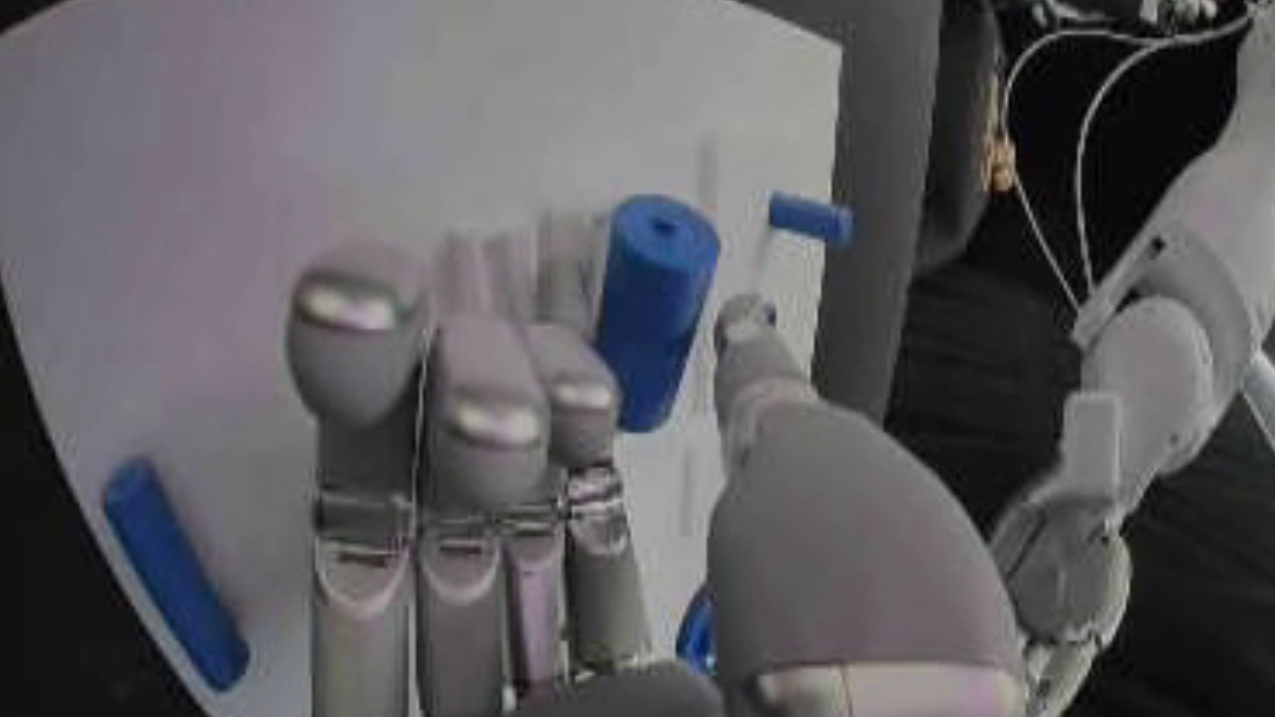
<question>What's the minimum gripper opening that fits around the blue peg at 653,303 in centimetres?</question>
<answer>2.9 cm</answer>
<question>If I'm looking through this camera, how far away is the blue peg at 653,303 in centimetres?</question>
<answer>13.5 cm</answer>
